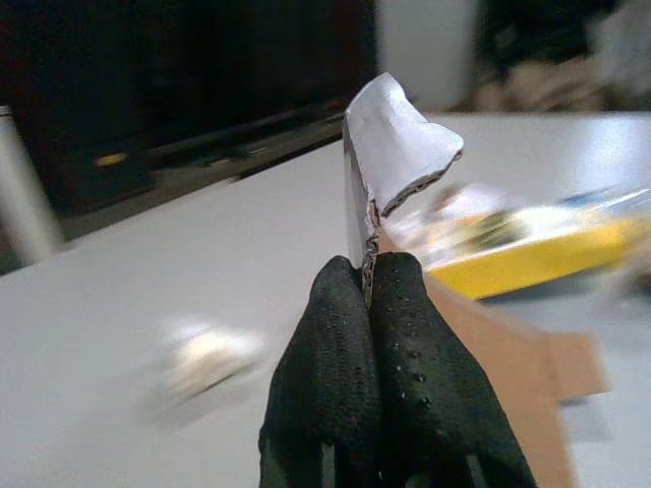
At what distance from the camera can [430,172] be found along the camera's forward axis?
8.7 centimetres

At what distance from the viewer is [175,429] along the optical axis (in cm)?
26.5

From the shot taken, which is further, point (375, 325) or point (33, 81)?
point (33, 81)

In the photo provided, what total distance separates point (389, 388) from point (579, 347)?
0.776 ft

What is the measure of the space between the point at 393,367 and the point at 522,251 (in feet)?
0.970

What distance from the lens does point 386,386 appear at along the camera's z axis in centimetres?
6.1

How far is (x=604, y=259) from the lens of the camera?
1.002ft

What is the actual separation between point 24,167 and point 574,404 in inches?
40.37

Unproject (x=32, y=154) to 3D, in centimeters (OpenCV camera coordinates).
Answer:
(-62.9, -19.4, 87.2)

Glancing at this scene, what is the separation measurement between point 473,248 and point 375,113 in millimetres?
257

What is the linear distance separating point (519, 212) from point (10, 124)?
963mm

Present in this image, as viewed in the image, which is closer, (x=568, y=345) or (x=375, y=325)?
(x=375, y=325)

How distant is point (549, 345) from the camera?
23.9 cm

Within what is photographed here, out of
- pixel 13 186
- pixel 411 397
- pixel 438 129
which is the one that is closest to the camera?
pixel 411 397

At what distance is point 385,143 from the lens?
102 mm

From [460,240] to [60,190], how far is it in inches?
35.22

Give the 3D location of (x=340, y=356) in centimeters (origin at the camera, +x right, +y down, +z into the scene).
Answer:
(0.2, 1.6, 6.1)

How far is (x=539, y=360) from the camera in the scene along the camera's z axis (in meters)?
0.227

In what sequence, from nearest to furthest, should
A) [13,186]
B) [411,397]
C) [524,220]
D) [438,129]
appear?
1. [411,397]
2. [438,129]
3. [524,220]
4. [13,186]

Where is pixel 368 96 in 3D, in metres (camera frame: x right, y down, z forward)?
(0.012, -0.044, 0.121)

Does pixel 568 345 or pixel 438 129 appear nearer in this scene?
pixel 438 129

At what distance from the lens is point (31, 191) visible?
85.2 centimetres

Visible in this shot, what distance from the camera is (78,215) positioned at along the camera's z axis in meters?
0.935
